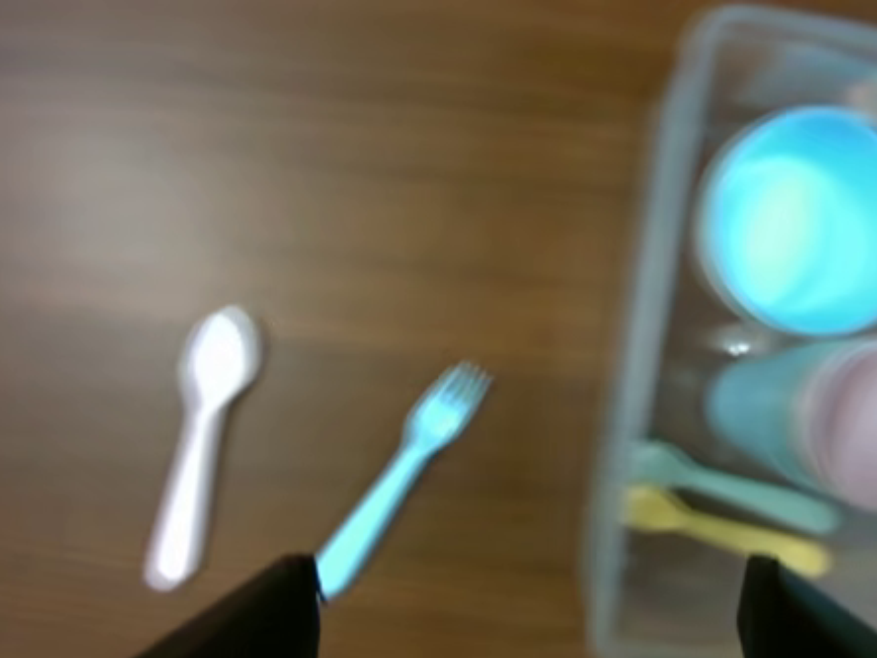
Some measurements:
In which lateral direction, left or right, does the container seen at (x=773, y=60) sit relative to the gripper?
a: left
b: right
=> b
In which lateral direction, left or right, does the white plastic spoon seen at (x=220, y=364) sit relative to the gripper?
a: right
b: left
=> b
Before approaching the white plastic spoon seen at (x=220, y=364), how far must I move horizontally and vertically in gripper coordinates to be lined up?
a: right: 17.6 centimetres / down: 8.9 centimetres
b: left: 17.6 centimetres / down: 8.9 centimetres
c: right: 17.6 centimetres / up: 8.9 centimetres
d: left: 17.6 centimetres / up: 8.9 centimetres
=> b
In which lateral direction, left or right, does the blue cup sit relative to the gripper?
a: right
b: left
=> a
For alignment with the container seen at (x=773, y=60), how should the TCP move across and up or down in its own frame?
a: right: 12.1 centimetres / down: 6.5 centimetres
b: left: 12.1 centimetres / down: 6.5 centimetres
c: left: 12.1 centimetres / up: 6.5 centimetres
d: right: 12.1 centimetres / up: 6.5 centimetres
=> d
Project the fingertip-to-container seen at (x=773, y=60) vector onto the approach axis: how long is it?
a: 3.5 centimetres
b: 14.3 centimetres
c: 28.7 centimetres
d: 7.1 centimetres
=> c
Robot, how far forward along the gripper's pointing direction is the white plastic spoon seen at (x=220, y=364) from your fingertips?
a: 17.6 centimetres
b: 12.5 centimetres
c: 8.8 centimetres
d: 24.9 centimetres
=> d
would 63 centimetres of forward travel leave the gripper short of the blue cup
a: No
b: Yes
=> a
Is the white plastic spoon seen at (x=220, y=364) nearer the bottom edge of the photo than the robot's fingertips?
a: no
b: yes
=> a
